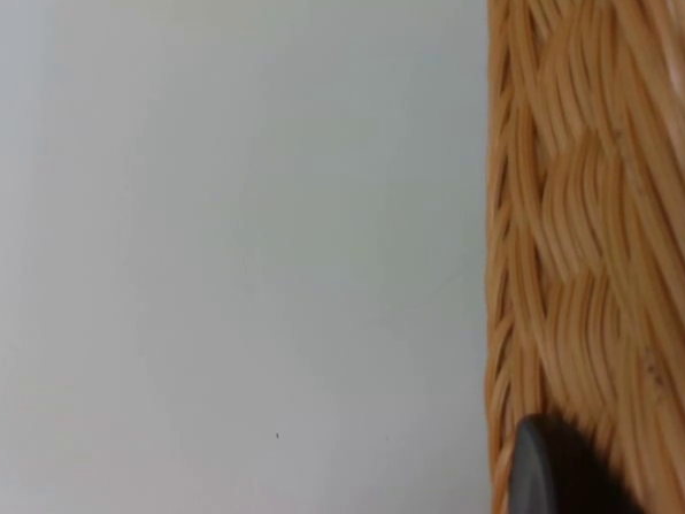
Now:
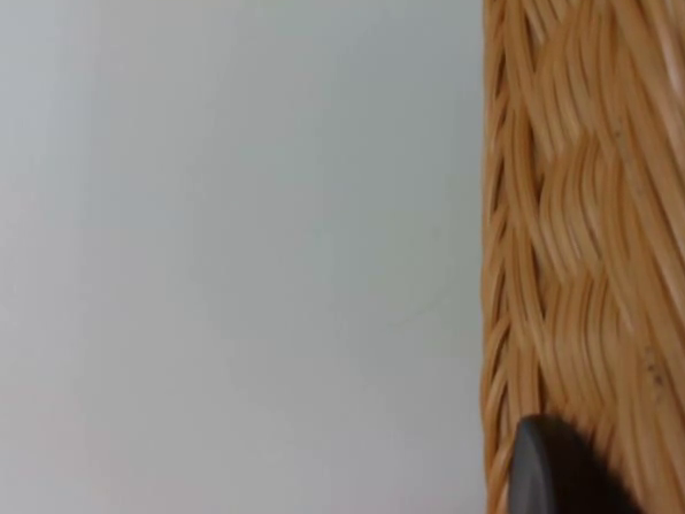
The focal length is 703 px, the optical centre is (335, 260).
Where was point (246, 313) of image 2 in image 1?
[123, 195]
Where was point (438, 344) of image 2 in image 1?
[337, 224]
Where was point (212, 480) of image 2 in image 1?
[93, 373]
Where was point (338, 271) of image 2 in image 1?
[226, 149]
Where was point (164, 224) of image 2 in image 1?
[19, 96]
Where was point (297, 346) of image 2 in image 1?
[182, 231]
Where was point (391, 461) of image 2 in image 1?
[290, 346]
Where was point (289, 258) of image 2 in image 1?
[169, 134]
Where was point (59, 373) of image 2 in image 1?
out of view
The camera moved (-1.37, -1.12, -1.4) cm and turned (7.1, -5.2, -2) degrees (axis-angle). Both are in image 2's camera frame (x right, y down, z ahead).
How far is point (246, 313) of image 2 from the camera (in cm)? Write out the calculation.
In image 1: (123, 195)
Lens distortion: small
Corrected for the turn = (123, 195) rotated by (-7.1, 5.2, 2) degrees = (193, 277)
Disparity in x = 193 - 246 = -53 px
Pixels from centre = 193 - 335 = -142 px
Depth = (focal length * move right - pixels from centre * move ahead) / disparity = (703 * (-1.37) - (-142) * (-1.4)) / (-53) = (-963.11 - 198.8) / (-53) = -1161.91 / (-53) = 21.9 cm
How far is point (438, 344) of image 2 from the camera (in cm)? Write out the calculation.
In image 1: (337, 224)
Lens distortion: small
Corrected for the turn = (337, 224) rotated by (-7.1, 5.2, 2) degrees = (401, 313)
Disparity in x = 401 - 438 = -37 px
Pixels from centre = 401 - 335 = 66 px
Depth = (focal length * move right - pixels from centre * move ahead) / disparity = (703 * (-1.37) - 66 * (-1.4)) / (-37) = (-963.11 - (-92.4)) / (-37) = -870.71 / (-37) = 23.5 cm
